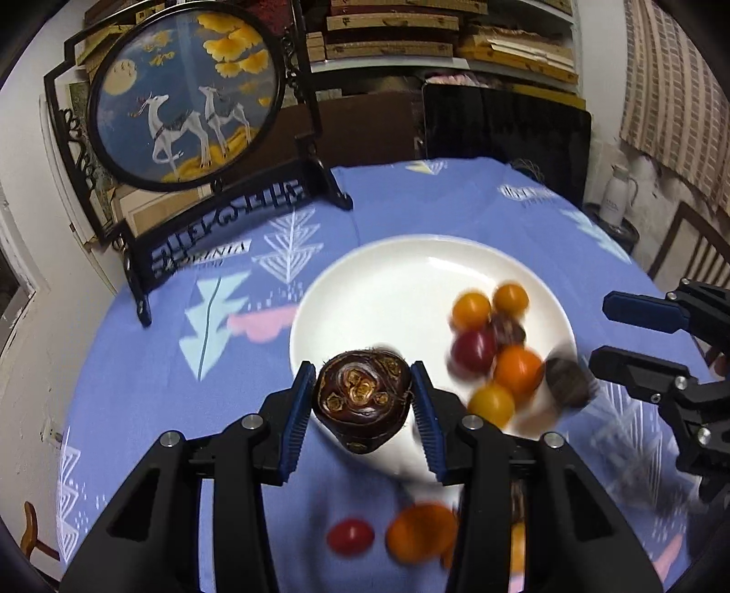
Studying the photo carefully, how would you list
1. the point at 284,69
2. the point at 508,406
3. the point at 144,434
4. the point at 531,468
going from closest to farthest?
1. the point at 531,468
2. the point at 508,406
3. the point at 144,434
4. the point at 284,69

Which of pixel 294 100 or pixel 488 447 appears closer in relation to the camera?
pixel 488 447

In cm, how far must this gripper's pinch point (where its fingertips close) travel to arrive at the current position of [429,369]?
11.9

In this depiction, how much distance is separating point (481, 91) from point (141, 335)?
4.285ft

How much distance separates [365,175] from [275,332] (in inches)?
16.68

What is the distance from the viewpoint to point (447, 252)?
31.1 centimetres

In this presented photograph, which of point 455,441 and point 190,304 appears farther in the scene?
point 190,304

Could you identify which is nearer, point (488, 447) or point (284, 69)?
point (488, 447)

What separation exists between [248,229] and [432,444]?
460mm

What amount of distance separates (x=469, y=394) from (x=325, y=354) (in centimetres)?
12.7

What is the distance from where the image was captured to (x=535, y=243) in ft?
1.122

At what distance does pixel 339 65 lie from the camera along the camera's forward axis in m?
0.815

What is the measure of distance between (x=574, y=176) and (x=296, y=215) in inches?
60.98

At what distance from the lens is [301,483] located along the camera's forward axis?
17.5 centimetres

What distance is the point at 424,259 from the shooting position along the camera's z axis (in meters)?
0.315

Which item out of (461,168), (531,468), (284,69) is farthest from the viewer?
(461,168)

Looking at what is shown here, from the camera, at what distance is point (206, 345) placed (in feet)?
0.912

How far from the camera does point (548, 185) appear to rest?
3.634 ft

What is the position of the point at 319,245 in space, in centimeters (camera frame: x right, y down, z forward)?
(-5.9, -7.8, 39.1)

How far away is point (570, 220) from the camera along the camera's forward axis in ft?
1.217

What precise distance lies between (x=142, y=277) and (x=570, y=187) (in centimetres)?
181.9

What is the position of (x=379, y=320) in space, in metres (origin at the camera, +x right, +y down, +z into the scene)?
(0.018, 0.020, 0.273)

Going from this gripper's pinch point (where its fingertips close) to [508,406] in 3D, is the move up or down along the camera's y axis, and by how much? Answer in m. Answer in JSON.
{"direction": "down", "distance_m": 0.039}

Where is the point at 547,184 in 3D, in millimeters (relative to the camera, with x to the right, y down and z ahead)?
(940, -582, 1105)

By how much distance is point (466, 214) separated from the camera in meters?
0.410

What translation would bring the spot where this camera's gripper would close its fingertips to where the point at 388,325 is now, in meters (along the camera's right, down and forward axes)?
(0.026, -0.010, 0.138)

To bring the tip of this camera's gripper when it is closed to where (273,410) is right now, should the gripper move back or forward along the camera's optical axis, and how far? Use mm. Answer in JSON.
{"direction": "back", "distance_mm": 44}
